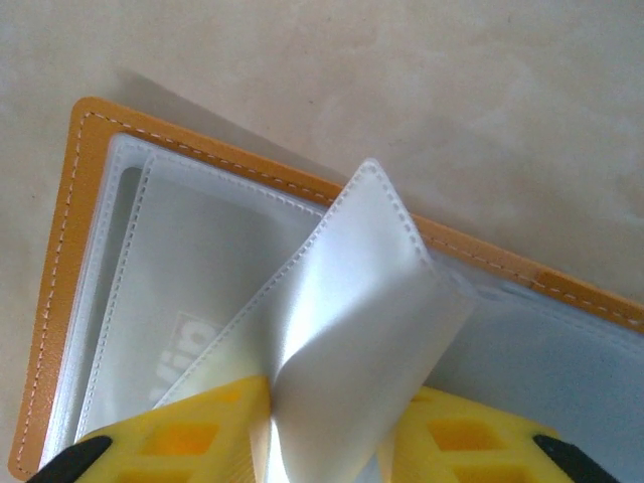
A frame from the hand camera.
depth to the surface at column 304, row 197	8.3 centimetres
the surface at column 501, row 155 depth from viewpoint	8.0 centimetres
the surface at column 372, row 204 → the surface at column 304, row 197 length	1.4 centimetres
the surface at column 372, row 204 depth	7.9 centimetres
